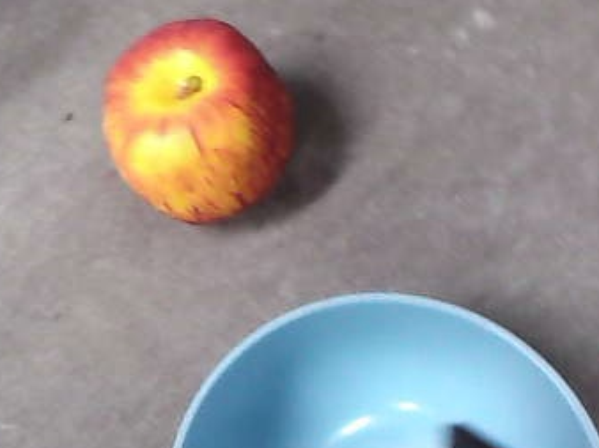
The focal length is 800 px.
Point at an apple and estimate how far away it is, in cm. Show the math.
Position in the image: (197, 128)
Edges: (141, 37), (251, 202)
Size in the image = sqrt((251 - 141)^2 + (202 - 37)^2) = 198 px
Actual size ≈ 7.5 cm
Distance from the camera = focal length * actual size / size in the image = 800 * 7.5 / 198 = 30.3 cm
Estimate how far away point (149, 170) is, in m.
0.289
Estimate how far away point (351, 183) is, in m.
0.321
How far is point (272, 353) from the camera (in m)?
0.253
